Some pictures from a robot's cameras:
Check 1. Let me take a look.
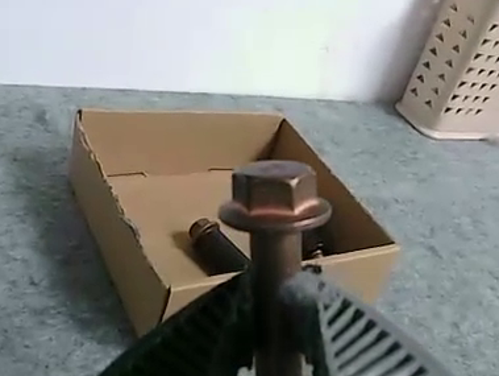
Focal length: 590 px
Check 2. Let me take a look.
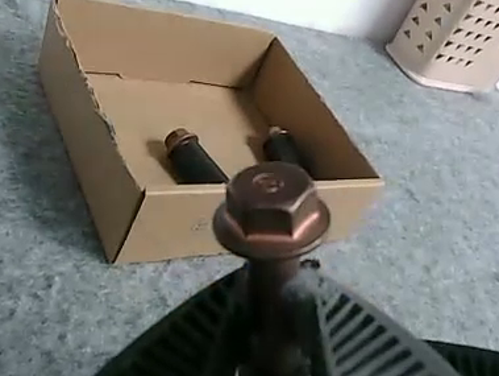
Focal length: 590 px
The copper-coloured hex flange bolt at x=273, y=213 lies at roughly 10.0 centimetres from the camera.
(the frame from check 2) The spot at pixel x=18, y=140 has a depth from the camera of 31.0 centimetres.
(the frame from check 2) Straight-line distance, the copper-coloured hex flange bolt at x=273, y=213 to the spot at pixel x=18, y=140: 24.3 centimetres.
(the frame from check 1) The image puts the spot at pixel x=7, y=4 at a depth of 42.7 centimetres.
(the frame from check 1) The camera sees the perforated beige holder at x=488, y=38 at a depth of 54.7 centimetres.
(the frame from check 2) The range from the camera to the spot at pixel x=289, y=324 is 11.1 centimetres.
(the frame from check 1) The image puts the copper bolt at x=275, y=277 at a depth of 11.1 centimetres.
